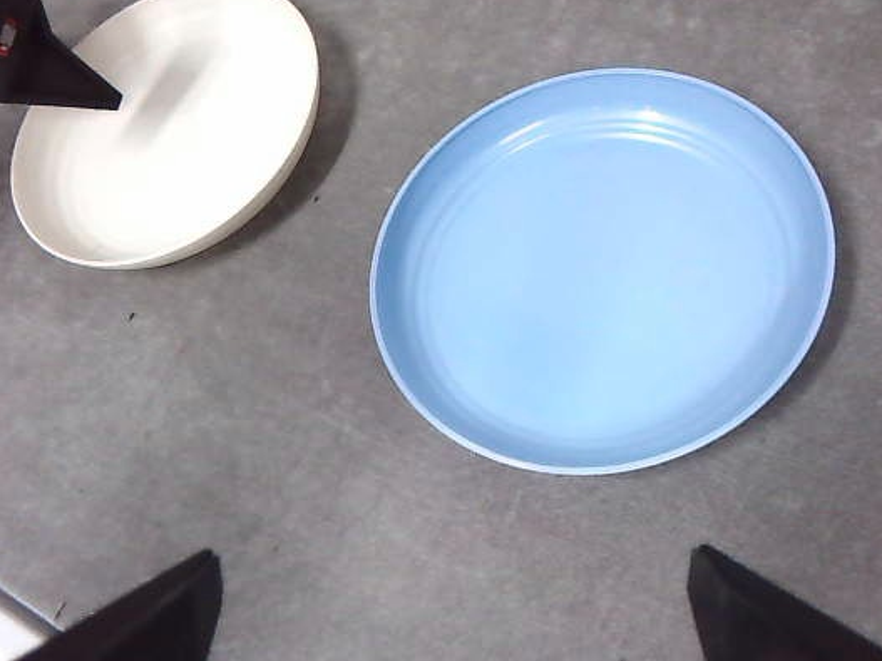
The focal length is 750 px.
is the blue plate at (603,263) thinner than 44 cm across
yes
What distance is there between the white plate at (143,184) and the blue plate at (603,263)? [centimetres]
27.7
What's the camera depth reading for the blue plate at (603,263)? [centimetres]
35.1
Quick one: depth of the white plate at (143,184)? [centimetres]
44.6
